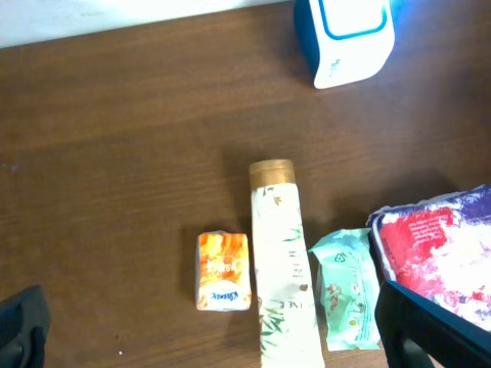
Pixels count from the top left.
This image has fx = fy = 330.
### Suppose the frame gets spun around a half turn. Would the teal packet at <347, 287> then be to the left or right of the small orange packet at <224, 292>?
Left

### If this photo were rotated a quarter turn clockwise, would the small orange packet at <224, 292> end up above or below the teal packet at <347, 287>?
Above

